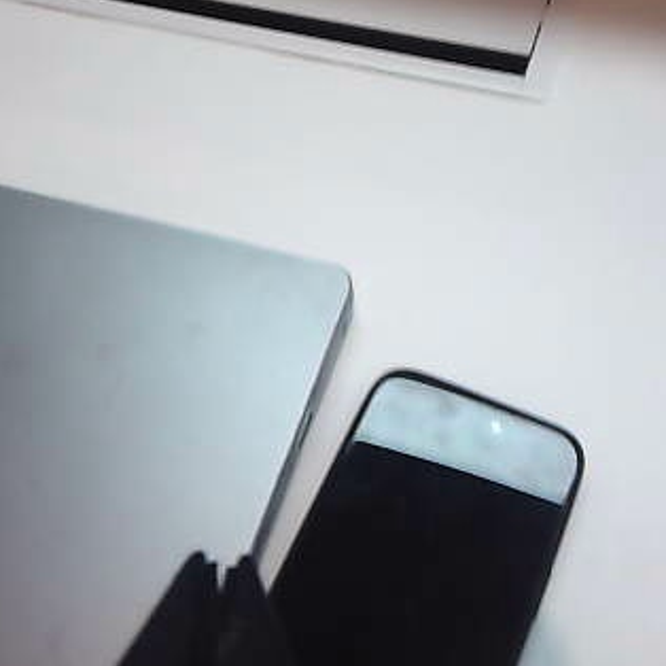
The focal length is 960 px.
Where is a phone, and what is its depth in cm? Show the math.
Position in the image: (442, 554)
Endpoints: (302, 527), (537, 613)
Size in the image = √((537 - 302)² + (613 - 527)²) = 250 px
Real size ≈ 8.1 cm
Distance = focal length · real size / size in the image = 960 · 8.1 / 250 = 31.1 cm
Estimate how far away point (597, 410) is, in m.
0.357
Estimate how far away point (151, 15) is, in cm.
50.6
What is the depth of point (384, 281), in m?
0.398
